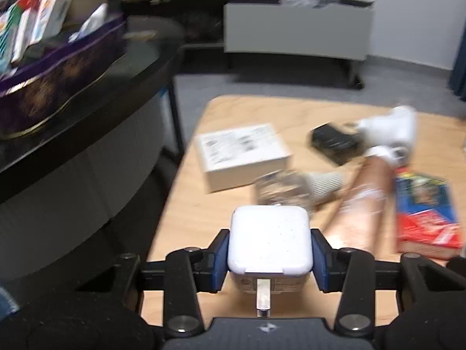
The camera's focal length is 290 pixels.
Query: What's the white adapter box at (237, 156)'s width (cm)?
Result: 8.1 centimetres
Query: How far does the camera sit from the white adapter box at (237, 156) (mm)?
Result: 259 millimetres
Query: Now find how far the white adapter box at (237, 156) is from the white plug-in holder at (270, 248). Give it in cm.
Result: 13.9 centimetres
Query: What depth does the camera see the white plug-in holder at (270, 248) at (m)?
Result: 0.132 metres
